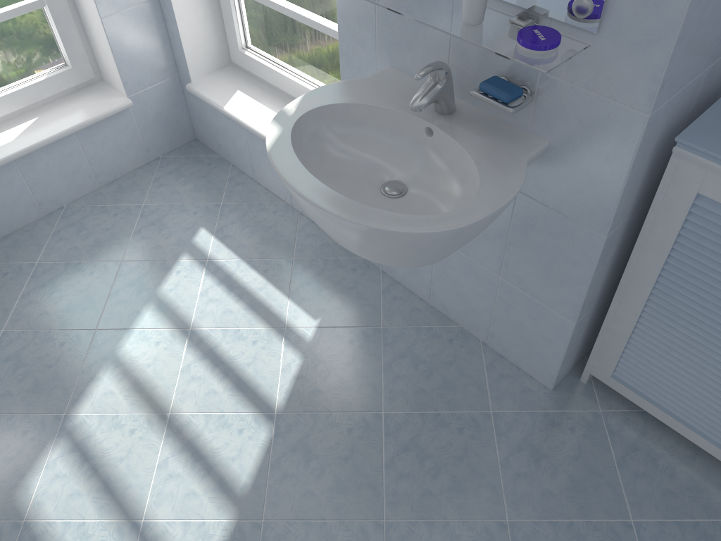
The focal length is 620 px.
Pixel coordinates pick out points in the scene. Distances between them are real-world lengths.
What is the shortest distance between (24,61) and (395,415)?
1967 mm

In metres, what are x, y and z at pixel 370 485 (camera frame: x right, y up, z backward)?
(0.03, -0.61, -1.77)

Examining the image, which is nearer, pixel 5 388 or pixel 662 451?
pixel 662 451

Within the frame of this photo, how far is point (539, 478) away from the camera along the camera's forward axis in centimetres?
177

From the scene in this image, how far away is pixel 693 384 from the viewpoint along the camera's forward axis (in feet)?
5.43

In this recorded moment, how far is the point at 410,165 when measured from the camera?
1589 mm

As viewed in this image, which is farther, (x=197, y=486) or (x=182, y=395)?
(x=182, y=395)

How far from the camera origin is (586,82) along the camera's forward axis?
50.9 inches

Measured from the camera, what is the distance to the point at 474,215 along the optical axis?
1280mm

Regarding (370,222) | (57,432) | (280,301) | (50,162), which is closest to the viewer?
(370,222)

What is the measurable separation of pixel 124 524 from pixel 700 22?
5.95 ft

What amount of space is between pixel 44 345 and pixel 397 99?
4.84ft

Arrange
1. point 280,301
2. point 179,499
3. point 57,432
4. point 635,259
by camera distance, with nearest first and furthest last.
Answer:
point 635,259 < point 179,499 < point 57,432 < point 280,301

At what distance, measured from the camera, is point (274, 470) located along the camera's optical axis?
181 centimetres

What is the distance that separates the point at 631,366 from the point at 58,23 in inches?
94.7

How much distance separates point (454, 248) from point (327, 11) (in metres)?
1.14

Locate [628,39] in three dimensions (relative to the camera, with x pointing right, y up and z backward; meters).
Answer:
(0.51, 0.44, -1.18)

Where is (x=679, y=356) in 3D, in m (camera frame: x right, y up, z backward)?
(0.84, -0.23, -1.64)

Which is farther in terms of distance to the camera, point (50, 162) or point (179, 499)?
point (50, 162)

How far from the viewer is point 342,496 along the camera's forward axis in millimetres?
1750

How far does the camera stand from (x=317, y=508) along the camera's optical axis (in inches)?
68.1

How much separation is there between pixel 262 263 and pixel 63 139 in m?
0.96

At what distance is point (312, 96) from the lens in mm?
1610
